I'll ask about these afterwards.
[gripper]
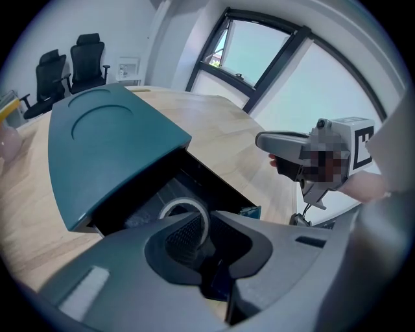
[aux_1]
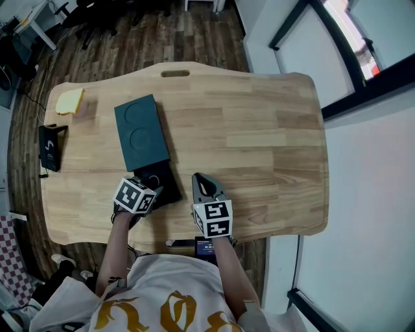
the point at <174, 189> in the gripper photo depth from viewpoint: 15 centimeters
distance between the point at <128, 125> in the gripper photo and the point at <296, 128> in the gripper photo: 120 centimeters
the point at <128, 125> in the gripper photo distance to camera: 9 centimeters
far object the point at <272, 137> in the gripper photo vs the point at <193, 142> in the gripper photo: the point at <193, 142> in the gripper photo
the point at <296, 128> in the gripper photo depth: 73 centimeters
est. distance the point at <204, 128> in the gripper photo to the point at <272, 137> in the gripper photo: 20 centimeters
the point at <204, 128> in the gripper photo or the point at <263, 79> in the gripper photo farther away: the point at <263, 79> in the gripper photo
